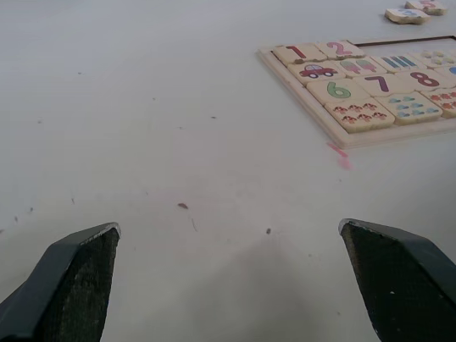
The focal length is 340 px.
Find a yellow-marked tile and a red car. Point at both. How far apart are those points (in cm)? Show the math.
Yellow-marked tile: at (358, 115), depth ≈ 20.1 cm
Red car: at (314, 71), depth ≈ 23.8 cm
Offset in the image plane ≈ 4.3 cm
Depth offset = 23.8 − 20.1 = 3.7 cm
Straight-line distance = √(offset in the image plane² + depth offset²) = √(4.3² + 3.7²) = 5.7 cm
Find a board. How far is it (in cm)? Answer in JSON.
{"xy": [406, 92], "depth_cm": 22.3}
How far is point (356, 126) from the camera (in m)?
0.194
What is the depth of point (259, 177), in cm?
16.6
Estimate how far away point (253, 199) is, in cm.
15.5
